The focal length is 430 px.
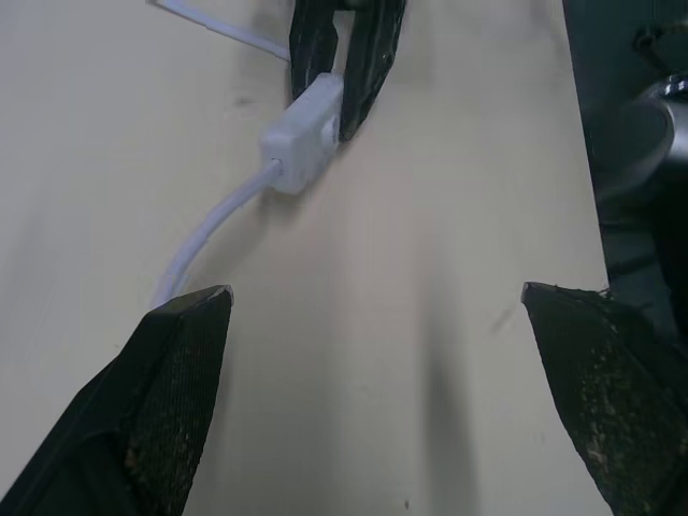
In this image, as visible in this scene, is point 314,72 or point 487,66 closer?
point 314,72

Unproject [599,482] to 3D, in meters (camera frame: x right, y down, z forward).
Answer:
(0.045, 0.039, 0.074)

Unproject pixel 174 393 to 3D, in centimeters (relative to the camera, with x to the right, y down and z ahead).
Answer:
(-2.8, 2.2, 6.9)

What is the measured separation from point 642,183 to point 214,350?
0.429m

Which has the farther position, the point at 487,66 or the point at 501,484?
the point at 487,66

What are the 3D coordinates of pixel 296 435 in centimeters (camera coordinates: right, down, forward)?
(-1.6, 6.1, 14.5)

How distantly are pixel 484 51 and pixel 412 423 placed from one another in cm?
19.6

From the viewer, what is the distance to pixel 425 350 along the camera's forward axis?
0.527 feet

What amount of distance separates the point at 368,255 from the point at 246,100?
0.328ft

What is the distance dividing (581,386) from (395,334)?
0.088m

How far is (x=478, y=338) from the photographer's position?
16.3cm

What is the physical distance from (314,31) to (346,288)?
0.359 feet

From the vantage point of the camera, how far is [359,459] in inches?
5.67

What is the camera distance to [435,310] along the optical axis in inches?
6.58

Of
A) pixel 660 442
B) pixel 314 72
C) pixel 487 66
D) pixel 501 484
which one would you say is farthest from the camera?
pixel 487 66

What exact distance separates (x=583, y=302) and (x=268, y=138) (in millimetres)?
110

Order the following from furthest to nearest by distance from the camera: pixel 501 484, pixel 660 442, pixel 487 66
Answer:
pixel 487 66 → pixel 501 484 → pixel 660 442

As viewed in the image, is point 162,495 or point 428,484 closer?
point 162,495

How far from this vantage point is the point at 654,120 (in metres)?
0.356

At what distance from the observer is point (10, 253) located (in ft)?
0.560

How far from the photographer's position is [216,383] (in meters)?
0.090

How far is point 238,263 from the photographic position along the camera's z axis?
0.171 metres

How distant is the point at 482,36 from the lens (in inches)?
9.18
